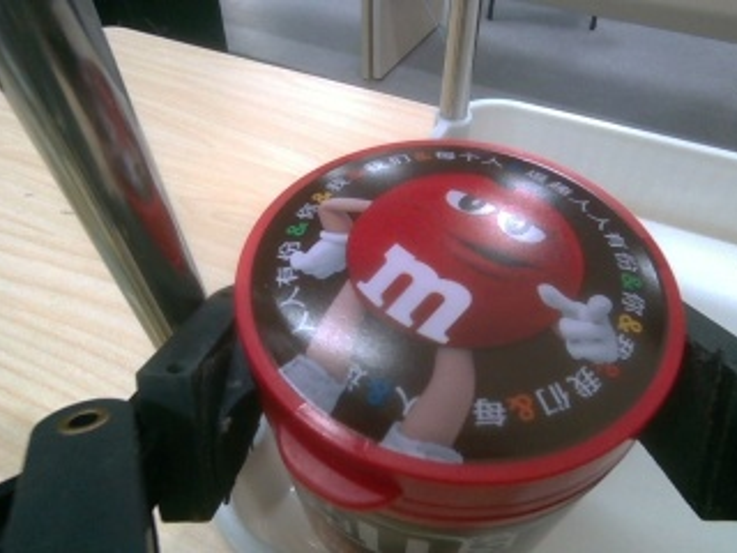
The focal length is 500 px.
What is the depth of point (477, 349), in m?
0.068
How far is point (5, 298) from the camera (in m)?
0.243
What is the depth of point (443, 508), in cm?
6.1
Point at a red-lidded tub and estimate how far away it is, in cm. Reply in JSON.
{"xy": [461, 307], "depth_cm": 7.2}
